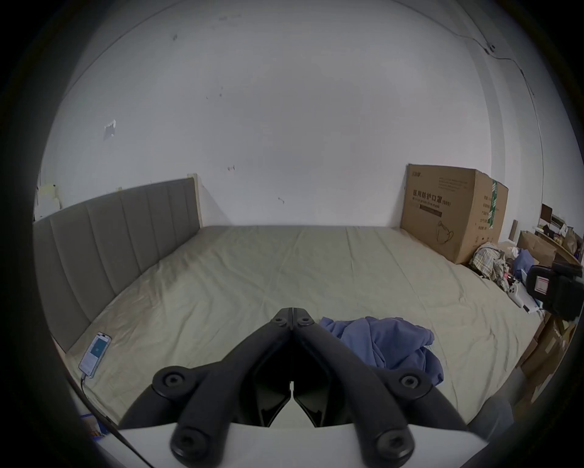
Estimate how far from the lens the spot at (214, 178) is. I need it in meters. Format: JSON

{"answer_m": 1.069}

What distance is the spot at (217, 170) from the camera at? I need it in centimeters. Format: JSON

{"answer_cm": 105.0}

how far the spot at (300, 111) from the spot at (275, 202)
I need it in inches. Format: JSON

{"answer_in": 24.8}

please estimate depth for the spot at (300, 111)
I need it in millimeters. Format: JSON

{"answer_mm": 925}

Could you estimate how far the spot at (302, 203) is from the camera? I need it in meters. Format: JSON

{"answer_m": 1.145}

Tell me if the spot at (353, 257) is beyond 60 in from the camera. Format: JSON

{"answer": false}

